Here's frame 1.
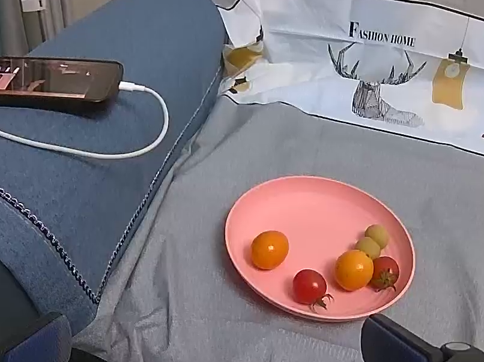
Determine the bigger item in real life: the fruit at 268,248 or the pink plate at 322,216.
the pink plate
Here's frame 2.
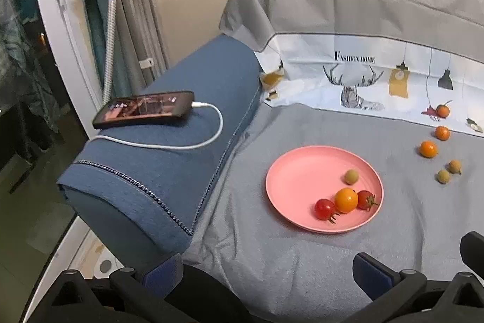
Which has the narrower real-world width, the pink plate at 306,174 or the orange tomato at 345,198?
the orange tomato
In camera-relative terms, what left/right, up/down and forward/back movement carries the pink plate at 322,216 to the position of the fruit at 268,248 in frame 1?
6.8 cm to the left; 3.0 cm down; 6.8 cm back
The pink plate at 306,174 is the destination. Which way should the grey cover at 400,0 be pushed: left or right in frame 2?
left
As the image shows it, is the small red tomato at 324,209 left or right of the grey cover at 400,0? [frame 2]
left
